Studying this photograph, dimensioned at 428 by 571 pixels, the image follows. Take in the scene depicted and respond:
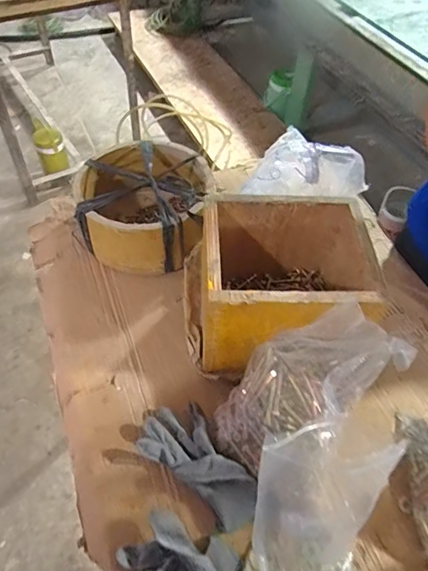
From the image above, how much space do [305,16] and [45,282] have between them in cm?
204.6

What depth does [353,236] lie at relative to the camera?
22.50 inches

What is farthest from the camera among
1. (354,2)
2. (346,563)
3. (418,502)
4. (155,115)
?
(155,115)

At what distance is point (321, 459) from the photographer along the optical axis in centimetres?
49.0

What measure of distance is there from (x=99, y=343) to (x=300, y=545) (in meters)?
0.368

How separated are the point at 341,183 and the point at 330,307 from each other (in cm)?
34.3

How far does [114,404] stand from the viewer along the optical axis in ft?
1.922

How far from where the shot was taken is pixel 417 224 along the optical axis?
2.422 ft

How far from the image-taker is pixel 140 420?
1.877ft

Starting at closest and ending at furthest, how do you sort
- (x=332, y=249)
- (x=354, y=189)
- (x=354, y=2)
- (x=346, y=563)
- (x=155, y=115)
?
1. (x=346, y=563)
2. (x=332, y=249)
3. (x=354, y=189)
4. (x=354, y=2)
5. (x=155, y=115)

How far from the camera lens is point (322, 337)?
51.6cm

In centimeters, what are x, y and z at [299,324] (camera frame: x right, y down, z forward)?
(10.2, 4.7, 51.9)

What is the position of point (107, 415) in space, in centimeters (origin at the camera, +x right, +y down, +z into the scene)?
(-14.2, 17.2, 57.8)

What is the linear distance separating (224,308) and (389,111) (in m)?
1.626

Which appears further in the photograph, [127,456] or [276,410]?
[127,456]

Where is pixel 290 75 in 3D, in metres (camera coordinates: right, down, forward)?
(0.414, -1.133, 2.361)

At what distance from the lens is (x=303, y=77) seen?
2230mm

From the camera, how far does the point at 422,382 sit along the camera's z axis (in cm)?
63.2

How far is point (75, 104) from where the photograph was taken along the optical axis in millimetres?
2625

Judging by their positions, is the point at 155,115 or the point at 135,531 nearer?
the point at 135,531

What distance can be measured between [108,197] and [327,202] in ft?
1.086

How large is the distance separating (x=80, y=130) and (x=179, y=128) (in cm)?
54.4
